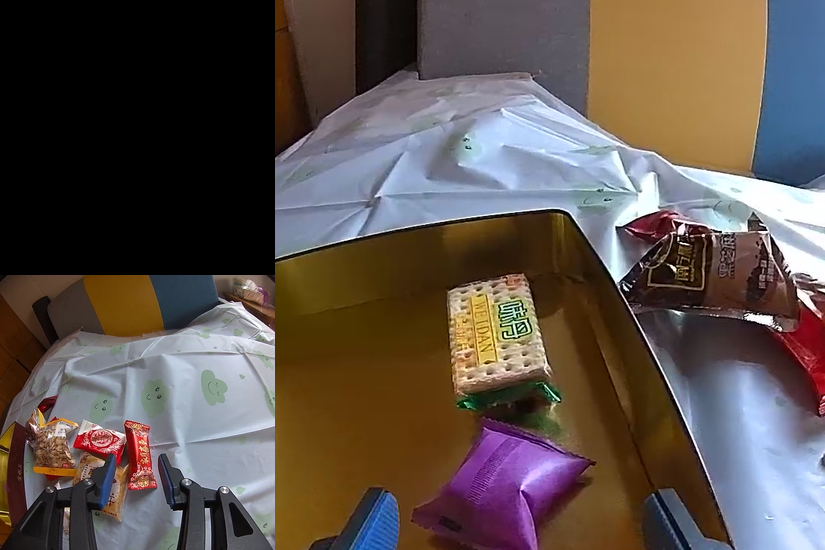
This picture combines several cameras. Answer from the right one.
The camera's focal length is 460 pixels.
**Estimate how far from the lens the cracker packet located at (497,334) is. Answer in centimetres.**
24.3 centimetres

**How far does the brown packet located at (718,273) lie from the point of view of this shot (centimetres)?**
27.9 centimetres

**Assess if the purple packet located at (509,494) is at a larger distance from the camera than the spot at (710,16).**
no

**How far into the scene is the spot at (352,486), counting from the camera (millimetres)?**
195 millimetres

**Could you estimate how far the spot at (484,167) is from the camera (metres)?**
0.457 metres

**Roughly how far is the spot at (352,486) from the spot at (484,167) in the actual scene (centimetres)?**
33.8 centimetres

